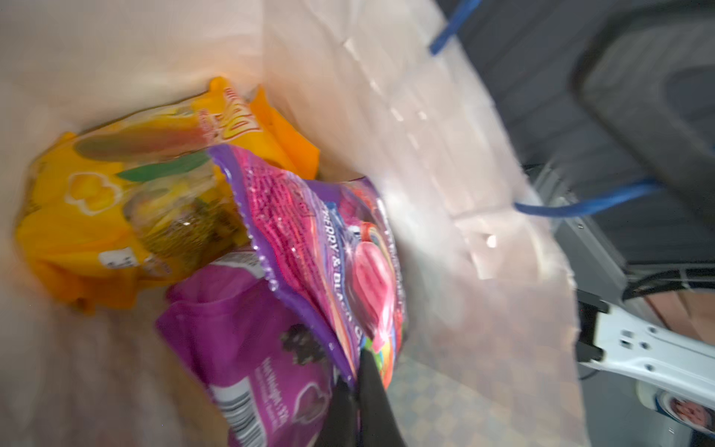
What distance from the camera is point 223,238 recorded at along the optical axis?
165mm

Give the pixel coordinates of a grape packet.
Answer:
(251, 348)

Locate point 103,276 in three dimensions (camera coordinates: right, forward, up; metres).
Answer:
(-0.157, 0.154, -0.030)

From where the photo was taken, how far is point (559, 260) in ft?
0.360

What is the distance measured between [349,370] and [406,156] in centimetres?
11.2

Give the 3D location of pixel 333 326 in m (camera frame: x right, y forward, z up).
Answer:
(-0.008, 0.080, -0.031)

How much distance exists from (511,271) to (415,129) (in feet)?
0.279

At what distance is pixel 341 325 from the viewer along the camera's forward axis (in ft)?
0.275

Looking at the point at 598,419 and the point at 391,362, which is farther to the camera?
the point at 598,419

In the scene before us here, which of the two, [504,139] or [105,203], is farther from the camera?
[105,203]

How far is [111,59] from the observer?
151 mm

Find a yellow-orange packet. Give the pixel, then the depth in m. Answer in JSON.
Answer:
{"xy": [97, 201], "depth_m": 0.143}

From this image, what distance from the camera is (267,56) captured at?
0.189 metres

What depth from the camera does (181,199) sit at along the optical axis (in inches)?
5.80

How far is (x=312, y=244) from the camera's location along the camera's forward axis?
0.086 metres

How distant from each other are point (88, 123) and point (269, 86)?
5.21 inches

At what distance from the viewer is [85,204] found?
0.464 ft

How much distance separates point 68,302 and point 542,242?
0.262 meters

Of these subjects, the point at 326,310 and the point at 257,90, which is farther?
the point at 257,90
